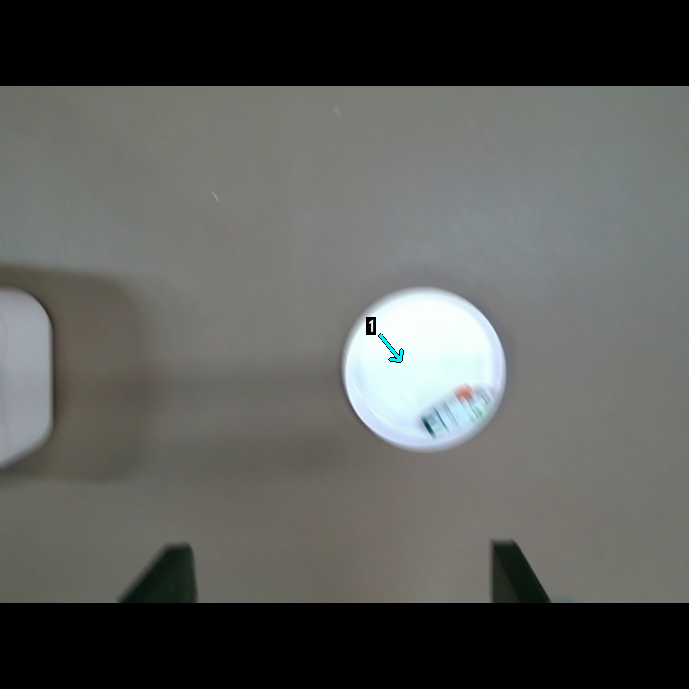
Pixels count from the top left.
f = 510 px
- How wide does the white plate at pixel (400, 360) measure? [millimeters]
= 186
